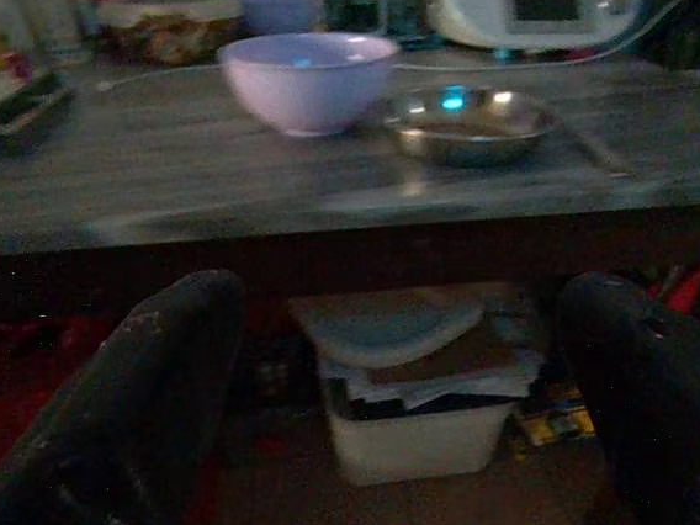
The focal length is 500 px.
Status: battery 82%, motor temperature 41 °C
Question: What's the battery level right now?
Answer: 82%

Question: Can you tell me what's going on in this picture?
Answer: It's a dim, blurry view of a cluttered grey surface with kitchenware on it, and a pale tub stuffed with papers and other things underneath.

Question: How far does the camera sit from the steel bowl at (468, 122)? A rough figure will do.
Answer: About 40 cm

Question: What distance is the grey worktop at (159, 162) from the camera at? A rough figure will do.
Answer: About 36 cm

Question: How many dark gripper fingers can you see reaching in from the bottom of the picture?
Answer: There are two dark gripper fingers.

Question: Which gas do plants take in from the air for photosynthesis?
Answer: Carbon dioxide

